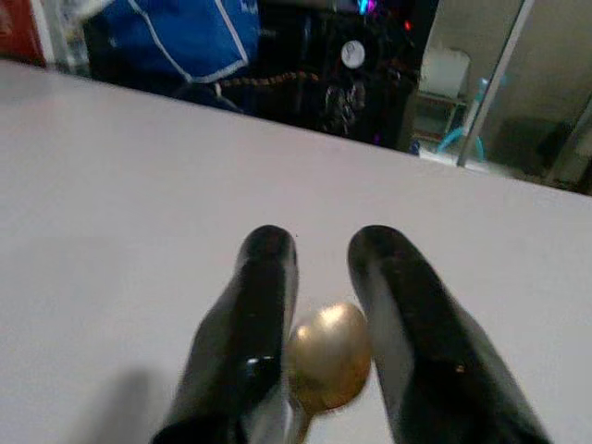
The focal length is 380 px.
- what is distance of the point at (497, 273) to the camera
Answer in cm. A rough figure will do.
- 27 centimeters
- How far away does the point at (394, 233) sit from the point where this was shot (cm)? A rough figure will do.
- 10 centimeters
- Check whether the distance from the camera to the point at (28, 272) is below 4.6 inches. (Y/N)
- N
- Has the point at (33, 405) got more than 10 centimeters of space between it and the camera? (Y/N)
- Y
